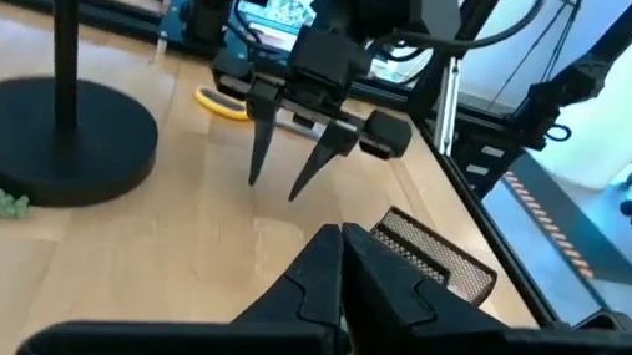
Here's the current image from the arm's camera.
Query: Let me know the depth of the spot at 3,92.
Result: 32.0 centimetres.
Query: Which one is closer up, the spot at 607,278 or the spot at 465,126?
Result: The spot at 465,126.
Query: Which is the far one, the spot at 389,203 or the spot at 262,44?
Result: The spot at 262,44.
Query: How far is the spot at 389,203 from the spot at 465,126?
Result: 27.9 centimetres.
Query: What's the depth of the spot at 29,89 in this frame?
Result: 33.5 centimetres.
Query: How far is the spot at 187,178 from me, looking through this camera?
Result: 36.9 centimetres.
